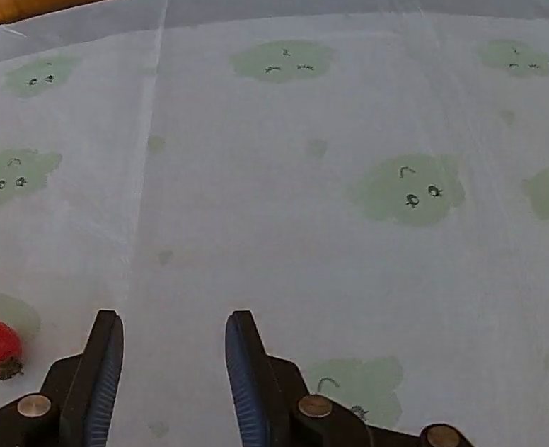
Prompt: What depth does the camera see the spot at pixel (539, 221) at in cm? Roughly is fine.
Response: It's roughly 21 centimetres from the lens.

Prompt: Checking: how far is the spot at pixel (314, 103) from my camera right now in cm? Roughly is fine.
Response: That's 25 centimetres.

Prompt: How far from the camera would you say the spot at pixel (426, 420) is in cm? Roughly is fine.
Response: About 17 centimetres.

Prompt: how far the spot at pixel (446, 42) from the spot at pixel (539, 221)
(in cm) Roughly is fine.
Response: I'd say 15 centimetres.

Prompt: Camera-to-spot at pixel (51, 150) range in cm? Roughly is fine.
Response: Maybe 24 centimetres.

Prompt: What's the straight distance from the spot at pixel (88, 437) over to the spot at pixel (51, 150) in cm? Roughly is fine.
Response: Looks like 22 centimetres.

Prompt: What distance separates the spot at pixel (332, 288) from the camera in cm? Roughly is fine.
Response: Roughly 20 centimetres from the viewpoint.

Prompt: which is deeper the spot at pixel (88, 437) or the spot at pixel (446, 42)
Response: It would be the spot at pixel (446, 42).

